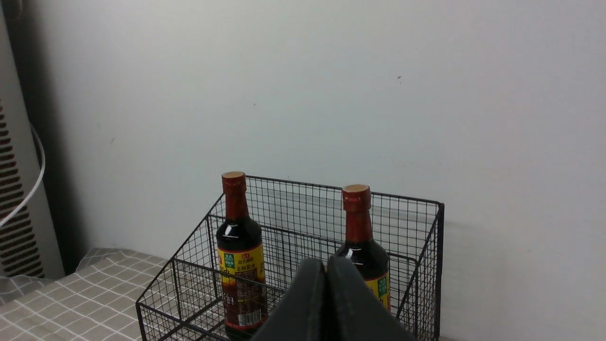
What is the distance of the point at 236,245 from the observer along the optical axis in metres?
0.591

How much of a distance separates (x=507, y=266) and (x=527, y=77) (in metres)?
0.263

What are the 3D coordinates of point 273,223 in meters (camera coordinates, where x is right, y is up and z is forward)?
(-0.072, -0.085, 0.805)

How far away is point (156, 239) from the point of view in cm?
100.9

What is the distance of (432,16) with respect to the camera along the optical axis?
1.817ft

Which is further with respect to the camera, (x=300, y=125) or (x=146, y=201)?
(x=146, y=201)

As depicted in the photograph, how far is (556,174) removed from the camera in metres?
0.543

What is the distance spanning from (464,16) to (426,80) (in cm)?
9.0

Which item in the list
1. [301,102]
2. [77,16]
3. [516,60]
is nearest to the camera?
[516,60]

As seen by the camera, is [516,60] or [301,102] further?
[301,102]

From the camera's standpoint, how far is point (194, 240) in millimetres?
927

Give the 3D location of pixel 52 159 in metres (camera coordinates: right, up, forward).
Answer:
(-0.683, 0.048, 1.135)

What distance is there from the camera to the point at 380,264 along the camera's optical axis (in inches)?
19.61

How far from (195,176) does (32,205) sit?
438 mm

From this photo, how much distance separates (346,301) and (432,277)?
1.965ft

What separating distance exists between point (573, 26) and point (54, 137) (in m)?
1.130

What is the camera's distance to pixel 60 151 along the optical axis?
1104mm

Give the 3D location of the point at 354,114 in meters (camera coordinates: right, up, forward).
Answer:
(0.064, 0.097, 0.653)

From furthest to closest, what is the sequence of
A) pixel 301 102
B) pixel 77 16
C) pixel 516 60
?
pixel 77 16
pixel 301 102
pixel 516 60

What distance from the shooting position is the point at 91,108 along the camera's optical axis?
0.980m

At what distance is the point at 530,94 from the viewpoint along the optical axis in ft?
1.735

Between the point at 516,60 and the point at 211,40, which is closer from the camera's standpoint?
the point at 516,60

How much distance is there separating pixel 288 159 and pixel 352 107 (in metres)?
0.156
